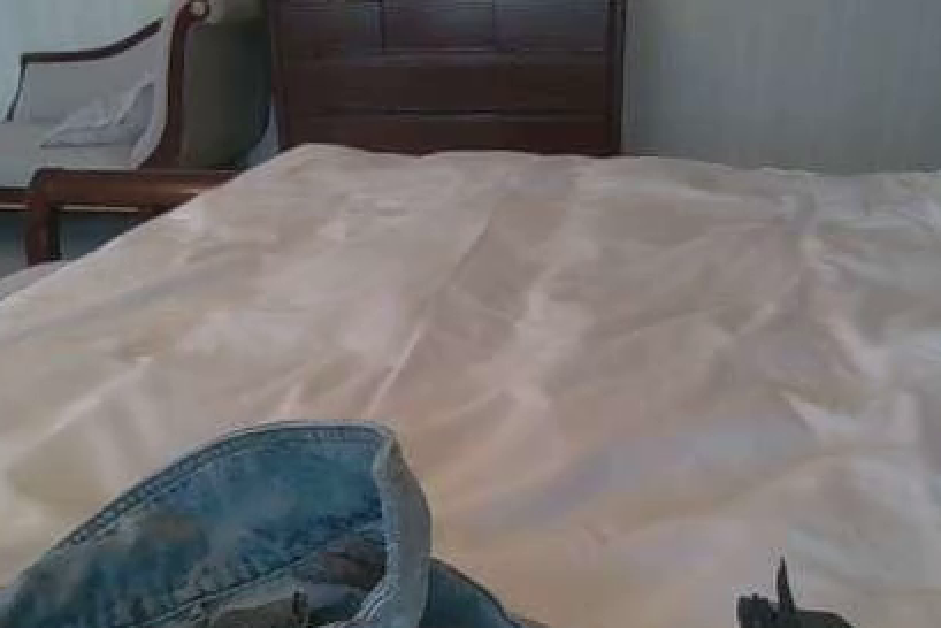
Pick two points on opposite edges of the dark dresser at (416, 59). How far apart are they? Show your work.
Real size ≈ 113.9 cm
Edge pixels: (269, 58), (621, 62)
Size in pixels = sqrt((621 - 269)^2 + (62 - 58)^2) = 352 px
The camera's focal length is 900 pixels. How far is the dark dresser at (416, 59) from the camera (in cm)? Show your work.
Distance = focal length * real size / size in pixels = 900 * 113.9 / 352 = 291.2 cm
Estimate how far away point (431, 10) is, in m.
2.808
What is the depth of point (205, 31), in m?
2.768
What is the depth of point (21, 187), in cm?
296.8
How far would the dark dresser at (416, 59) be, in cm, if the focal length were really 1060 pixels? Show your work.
Distance = focal length * real size / size in pixels = 1060 * 113.9 / 352 = 343.0 cm
